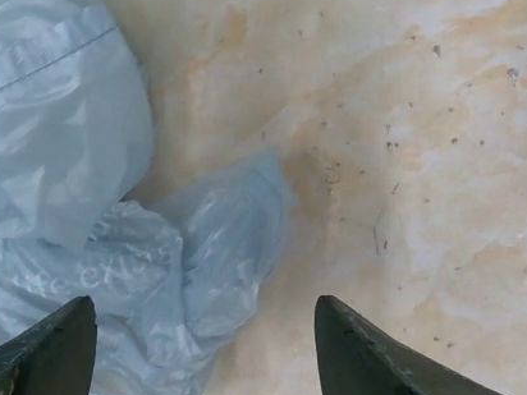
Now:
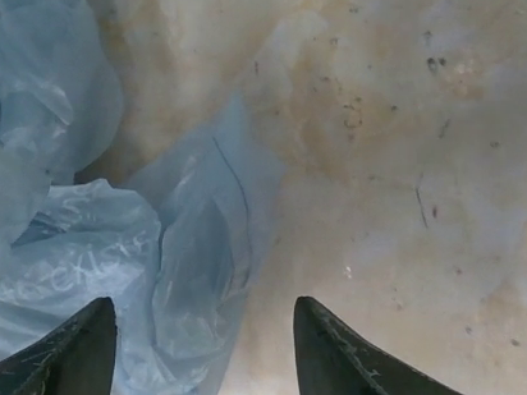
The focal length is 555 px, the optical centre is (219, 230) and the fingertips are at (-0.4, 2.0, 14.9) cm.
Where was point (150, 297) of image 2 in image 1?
[182, 287]
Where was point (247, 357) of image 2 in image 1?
[224, 362]
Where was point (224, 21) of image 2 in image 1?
[242, 100]
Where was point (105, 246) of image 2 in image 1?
[132, 253]
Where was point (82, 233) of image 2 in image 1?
[111, 242]
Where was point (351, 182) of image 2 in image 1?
[327, 221]
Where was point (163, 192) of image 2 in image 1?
[182, 216]
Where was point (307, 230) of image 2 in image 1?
[290, 256]
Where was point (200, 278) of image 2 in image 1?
[247, 261]
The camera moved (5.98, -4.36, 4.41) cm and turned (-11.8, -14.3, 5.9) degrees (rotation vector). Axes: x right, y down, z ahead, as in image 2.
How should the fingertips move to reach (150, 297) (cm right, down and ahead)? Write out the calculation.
In image 1: (182, 287)
Lens distortion: small
Corrected for the turn = (182, 287) rotated by (11.8, 14.3, -5.9) degrees = (322, 168)
Shift in x = 322 - 150 = 172 px
Pixels from centre = 322 - 219 = 103 px
Depth = (focal length * move right - pixels from centre * move ahead) / shift = (555 * 5.98 - 103 * 4.41) / 172 = (3318.9 - 454.23) / 172 = 2864.67 / 172 = 16.7 cm
Right of the camera = (x - centre x) * depth / focal length = (150 - 219) * 16.7 / 555 = -2.1 cm
Down from the camera = (y - centre y) * depth / focal length = (297 - 230) * 16.7 / 555 = 2.0 cm
Offset = (right, down, depth) - fingertips = (-2.1, 2.0, 16.7) - (-0.4, 2.0, 14.9) = (-1.7, 0.0, 1.8) cm
Between the fingers? maybe
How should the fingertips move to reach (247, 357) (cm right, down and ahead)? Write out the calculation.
In image 1: (224, 362)
Lens distortion: small
Corrected for the turn = (224, 362) rotated by (11.8, 14.3, -5.9) degrees = (372, 239)
Shift in x = 372 - 247 = 125 px
Pixels from centre = 372 - 219 = 153 px
Depth = (focal length * move right - pixels from centre * move ahead) / shift = (555 * 5.98 - 153 * 4.41) / 125 = (3318.9 - 674.73) / 125 = 2644.17 / 125 = 21.2 cm
Right of the camera = (x - centre x) * depth / focal length = (247 - 219) * 21.2 / 555 = 1.1 cm
Down from the camera = (y - centre y) * depth / focal length = (357 - 230) * 21.2 / 555 = 4.9 cm
Offset = (right, down, depth) - fingertips = (1.1, 4.9, 21.2) - (-0.4, 2.0, 14.9) = (1.5, 2.9, 6.3) cm
Between the fingers? no
